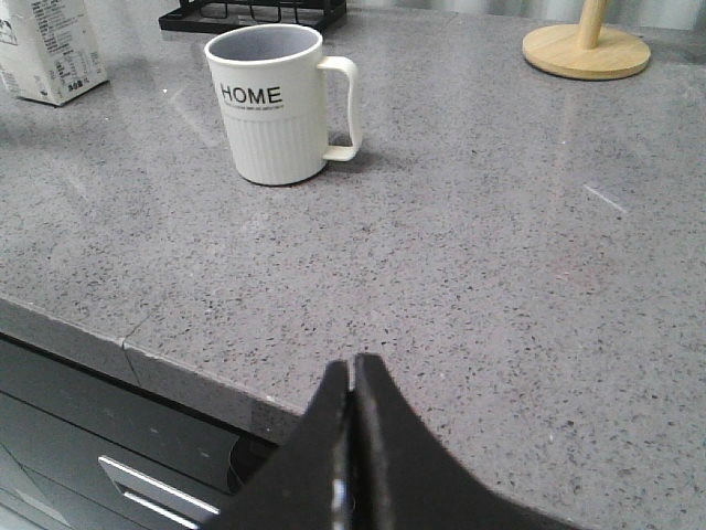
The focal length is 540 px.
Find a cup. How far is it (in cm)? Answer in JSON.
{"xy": [268, 66], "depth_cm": 35.2}
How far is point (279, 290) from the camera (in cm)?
32.6
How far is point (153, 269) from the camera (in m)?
0.347
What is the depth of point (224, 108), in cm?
38.5
